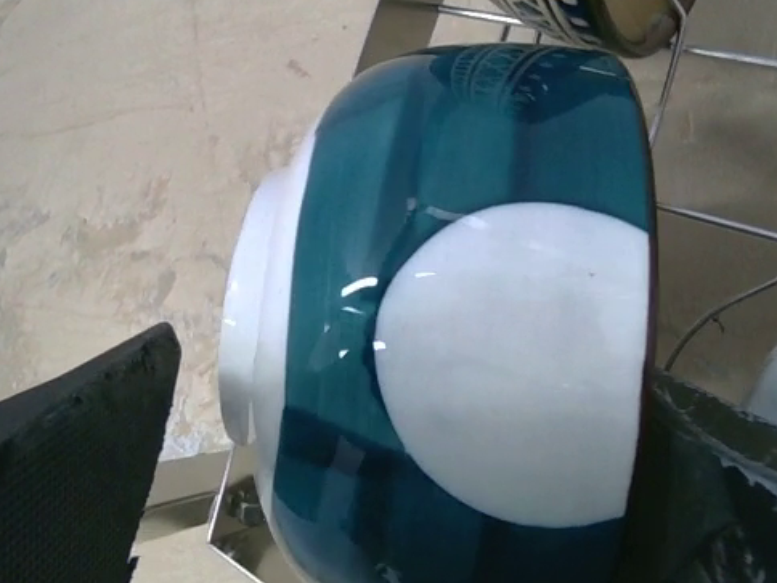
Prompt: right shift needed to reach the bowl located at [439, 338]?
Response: yes

